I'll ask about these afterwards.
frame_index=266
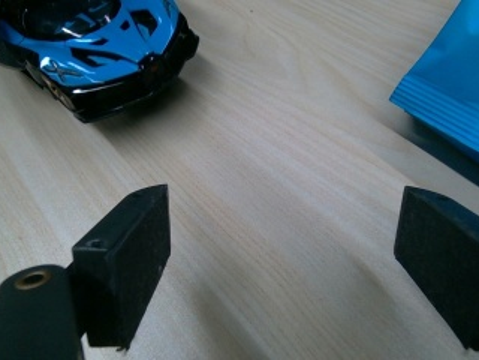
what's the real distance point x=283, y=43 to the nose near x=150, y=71 Approx. 8.7 centimetres.
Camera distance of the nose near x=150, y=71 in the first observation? Approx. 13.1 centimetres.
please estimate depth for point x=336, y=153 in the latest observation Approx. 13.9 centimetres.
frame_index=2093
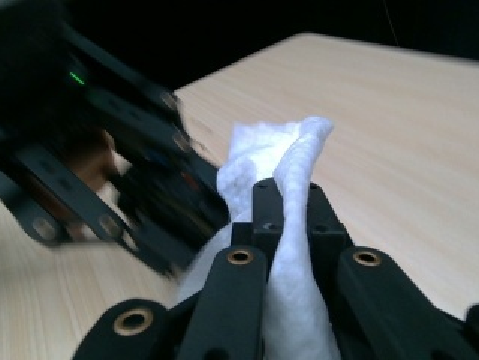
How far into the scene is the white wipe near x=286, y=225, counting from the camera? Approx. 8.0 centimetres.
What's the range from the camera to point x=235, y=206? Approx. 11.6 centimetres.
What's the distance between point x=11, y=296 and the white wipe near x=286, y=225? Approx. 29.3 centimetres.
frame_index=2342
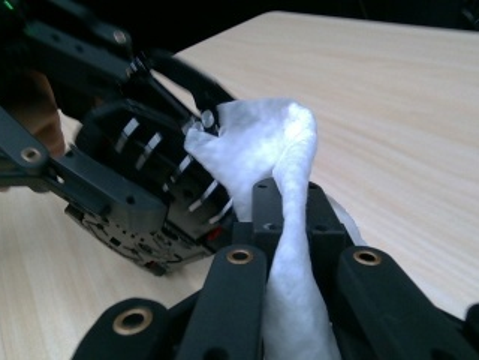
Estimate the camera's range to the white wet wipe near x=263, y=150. Approx. 12.1 centimetres.
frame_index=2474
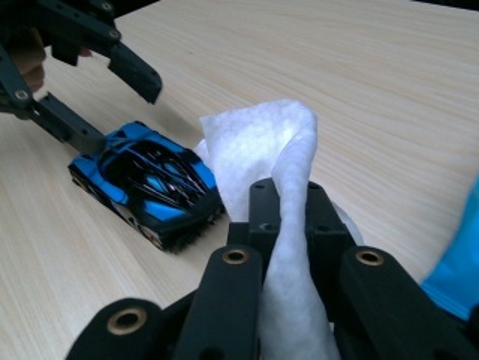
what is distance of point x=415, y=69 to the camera Approx. 29.8 centimetres.
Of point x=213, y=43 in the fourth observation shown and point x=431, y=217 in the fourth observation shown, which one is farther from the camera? Point x=213, y=43 in the fourth observation shown.
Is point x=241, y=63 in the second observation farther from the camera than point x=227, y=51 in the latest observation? Yes.
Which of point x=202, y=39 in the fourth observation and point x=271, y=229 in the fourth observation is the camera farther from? Point x=202, y=39 in the fourth observation.
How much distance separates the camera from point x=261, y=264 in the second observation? Approx. 6.6 centimetres.
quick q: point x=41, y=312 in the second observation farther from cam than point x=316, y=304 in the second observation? Yes.
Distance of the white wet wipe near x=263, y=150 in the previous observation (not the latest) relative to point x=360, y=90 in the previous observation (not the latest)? Approx. 24.1 centimetres.
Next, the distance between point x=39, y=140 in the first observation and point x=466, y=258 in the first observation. Approx. 17.5 centimetres.
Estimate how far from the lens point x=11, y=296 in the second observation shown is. Approx. 27.4 centimetres.
